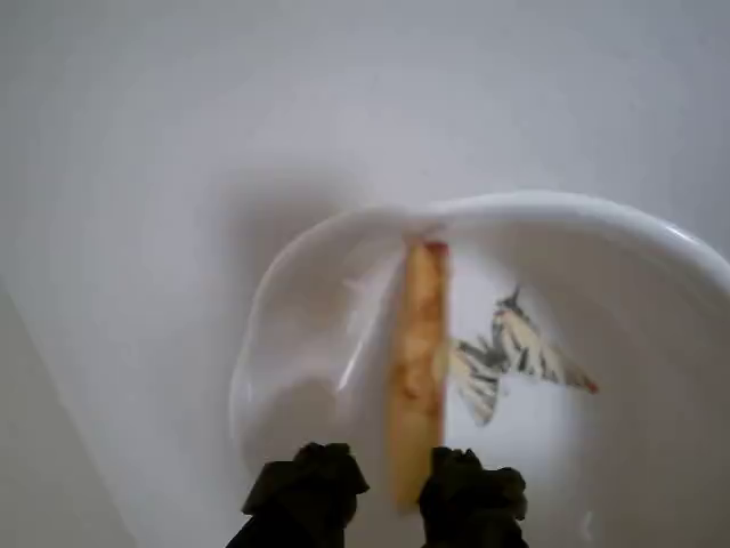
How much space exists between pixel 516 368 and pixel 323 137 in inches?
4.47

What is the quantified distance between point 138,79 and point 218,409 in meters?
0.161

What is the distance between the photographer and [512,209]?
129 mm

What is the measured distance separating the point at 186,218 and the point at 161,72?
0.203ft

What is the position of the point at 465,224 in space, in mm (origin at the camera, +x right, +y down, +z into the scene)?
(45, -26, 135)

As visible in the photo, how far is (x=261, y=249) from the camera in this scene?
0.177 metres

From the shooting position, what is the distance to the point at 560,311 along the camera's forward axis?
13.4 cm

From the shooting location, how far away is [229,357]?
0.198 metres

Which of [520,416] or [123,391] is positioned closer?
[520,416]

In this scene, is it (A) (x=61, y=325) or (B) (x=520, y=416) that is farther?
(A) (x=61, y=325)

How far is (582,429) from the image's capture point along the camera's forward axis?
140 millimetres

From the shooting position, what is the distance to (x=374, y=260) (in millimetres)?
151

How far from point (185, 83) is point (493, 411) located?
0.183m

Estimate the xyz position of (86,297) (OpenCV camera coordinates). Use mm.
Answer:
(-127, -1, 204)

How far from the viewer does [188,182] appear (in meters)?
0.178

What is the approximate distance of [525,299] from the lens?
136 millimetres

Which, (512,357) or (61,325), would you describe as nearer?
(512,357)

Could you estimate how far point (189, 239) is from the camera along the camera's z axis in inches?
7.21

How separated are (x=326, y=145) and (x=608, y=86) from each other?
93 mm

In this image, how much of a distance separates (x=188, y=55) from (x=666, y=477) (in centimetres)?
23.5

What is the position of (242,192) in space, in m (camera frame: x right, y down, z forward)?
(-0.040, -0.047, 0.173)
